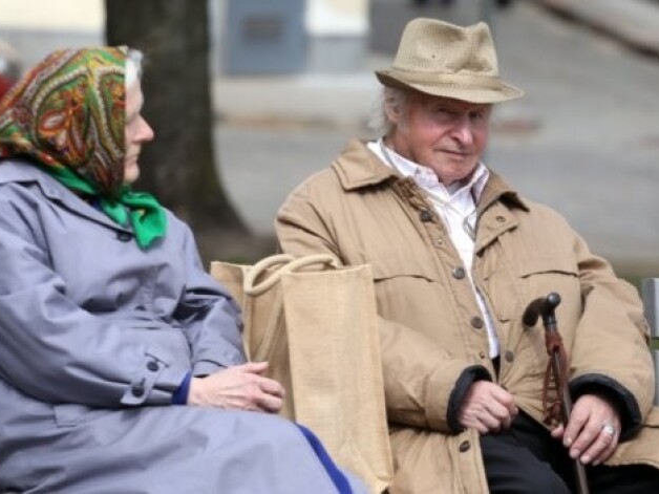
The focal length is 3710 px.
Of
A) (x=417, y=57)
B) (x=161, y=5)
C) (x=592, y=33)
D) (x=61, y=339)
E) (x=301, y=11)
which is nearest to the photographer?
(x=61, y=339)

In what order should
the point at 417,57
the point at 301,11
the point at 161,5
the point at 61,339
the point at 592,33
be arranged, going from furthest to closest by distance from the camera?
1. the point at 592,33
2. the point at 301,11
3. the point at 161,5
4. the point at 417,57
5. the point at 61,339

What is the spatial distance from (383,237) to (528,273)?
446 mm

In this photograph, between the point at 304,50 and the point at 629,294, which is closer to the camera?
the point at 629,294

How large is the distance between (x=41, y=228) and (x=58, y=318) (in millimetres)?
384

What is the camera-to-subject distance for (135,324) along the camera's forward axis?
28.6 feet

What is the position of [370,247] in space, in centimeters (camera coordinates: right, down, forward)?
(11, 0, 957)

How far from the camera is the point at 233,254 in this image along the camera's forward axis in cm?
1975

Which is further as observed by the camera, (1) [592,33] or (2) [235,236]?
(1) [592,33]

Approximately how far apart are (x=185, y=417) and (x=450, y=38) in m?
2.08

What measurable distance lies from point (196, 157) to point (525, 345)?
10.5 meters

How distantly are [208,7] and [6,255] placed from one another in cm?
1201

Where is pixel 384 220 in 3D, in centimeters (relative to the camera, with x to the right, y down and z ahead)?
(14, -7, 971)

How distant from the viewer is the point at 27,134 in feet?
28.4

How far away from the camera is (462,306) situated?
955 centimetres

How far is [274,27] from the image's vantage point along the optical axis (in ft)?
123

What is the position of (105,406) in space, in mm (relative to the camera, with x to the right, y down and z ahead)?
(-503, 358, 8344)

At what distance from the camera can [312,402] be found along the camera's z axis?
8.88 metres

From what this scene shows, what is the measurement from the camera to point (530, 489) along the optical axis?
350 inches

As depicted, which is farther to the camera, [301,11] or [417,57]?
[301,11]

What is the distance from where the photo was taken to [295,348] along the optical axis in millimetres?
8828

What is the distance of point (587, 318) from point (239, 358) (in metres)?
1.16

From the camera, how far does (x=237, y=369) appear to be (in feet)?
28.6
